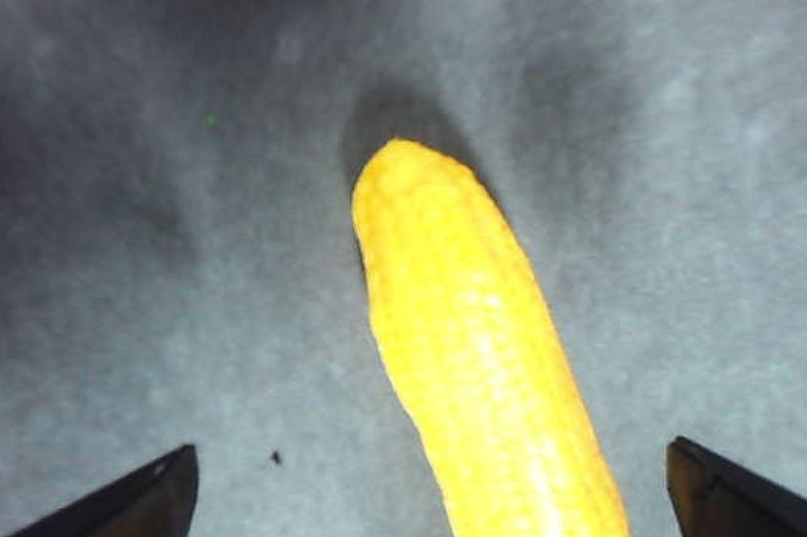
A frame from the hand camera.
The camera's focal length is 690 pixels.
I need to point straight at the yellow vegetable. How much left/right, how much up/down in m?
right: 0.009 m / up: 0.008 m

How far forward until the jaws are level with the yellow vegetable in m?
around 0.035 m

